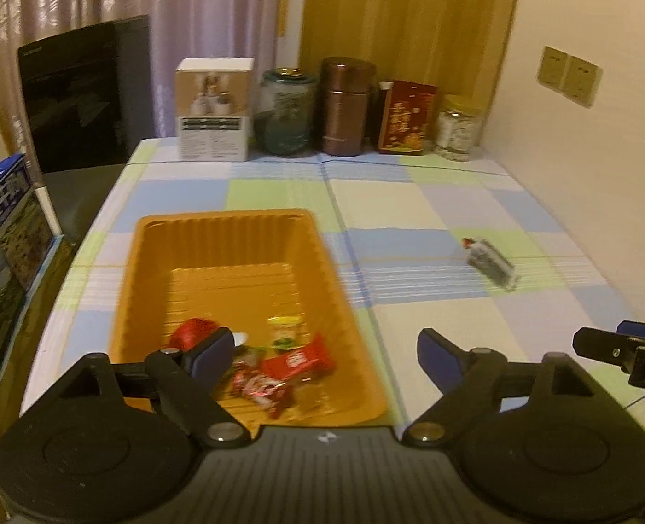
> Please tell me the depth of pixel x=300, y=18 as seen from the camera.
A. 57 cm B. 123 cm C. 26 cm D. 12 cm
A. 57 cm
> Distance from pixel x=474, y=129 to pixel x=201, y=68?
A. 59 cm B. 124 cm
A. 59 cm
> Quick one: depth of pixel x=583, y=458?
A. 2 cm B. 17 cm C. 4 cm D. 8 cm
C. 4 cm
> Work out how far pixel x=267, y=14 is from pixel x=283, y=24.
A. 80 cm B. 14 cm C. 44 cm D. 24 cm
C. 44 cm
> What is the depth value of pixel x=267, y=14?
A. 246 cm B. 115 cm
B. 115 cm
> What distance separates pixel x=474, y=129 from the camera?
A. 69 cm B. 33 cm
A. 69 cm
